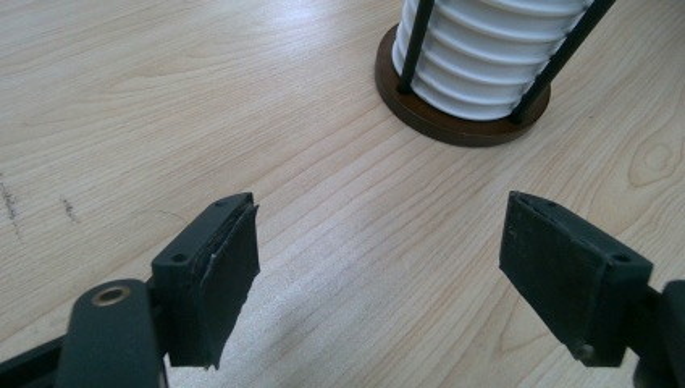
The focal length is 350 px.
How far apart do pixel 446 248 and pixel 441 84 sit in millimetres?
85

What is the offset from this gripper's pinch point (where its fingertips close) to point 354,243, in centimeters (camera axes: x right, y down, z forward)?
(-0.4, 1.6, 5.2)

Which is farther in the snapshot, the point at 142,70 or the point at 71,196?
the point at 142,70

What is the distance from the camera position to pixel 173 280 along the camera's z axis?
0.067m

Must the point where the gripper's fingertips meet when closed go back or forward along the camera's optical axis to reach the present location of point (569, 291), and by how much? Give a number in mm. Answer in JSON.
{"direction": "back", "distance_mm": 41}

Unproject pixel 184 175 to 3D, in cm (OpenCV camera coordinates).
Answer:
(-8.0, -1.0, 17.7)

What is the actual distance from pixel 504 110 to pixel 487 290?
0.099m

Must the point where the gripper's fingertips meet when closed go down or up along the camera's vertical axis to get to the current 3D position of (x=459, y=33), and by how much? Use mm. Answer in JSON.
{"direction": "up", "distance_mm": 80}

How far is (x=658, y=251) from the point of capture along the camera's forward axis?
0.172 meters

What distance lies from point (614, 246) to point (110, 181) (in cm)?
19.8

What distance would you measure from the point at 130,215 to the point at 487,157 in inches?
7.30

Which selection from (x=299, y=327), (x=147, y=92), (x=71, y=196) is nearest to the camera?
(x=299, y=327)

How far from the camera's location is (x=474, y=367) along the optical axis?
14.1 centimetres

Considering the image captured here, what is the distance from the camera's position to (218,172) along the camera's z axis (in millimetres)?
179

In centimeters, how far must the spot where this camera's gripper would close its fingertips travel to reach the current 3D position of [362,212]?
6.0

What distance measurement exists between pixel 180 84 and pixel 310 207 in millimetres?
112

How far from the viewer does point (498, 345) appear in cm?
14.6

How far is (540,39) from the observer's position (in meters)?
0.150

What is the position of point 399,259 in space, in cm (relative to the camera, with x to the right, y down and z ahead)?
(2.6, 3.0, 16.3)

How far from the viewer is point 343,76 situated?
218 millimetres

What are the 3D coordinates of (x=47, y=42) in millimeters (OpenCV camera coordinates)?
(-182, -94, 215)

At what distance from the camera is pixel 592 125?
211 millimetres

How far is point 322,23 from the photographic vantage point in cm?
24.1

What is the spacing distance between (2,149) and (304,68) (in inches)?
6.46

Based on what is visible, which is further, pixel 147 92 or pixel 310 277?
pixel 147 92

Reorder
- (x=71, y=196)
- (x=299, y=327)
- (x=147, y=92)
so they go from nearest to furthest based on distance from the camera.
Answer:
(x=299, y=327), (x=71, y=196), (x=147, y=92)

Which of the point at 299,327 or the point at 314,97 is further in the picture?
the point at 314,97
